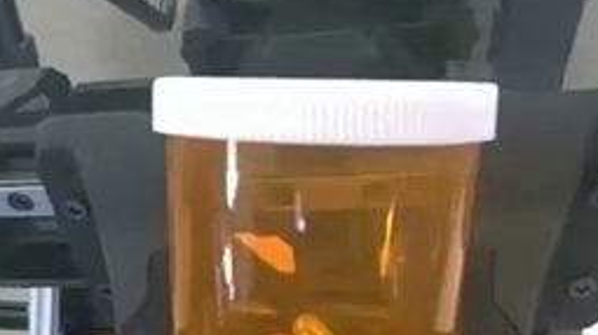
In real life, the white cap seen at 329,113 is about 4 centimetres long.
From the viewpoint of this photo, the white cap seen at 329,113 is 9 centimetres away.
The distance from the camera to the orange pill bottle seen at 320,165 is 9 centimetres.
